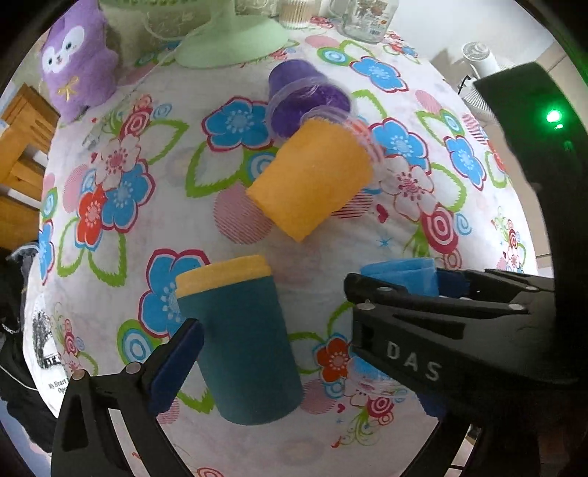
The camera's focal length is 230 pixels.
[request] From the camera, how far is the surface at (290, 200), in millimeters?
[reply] around 136mm
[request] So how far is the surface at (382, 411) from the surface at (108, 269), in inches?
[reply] around 12.1in
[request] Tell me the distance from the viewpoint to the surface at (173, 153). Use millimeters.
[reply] around 189mm
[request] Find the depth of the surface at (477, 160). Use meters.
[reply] around 0.230m
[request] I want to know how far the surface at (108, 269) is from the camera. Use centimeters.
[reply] around 16.7cm
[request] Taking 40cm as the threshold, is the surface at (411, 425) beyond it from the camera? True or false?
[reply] false
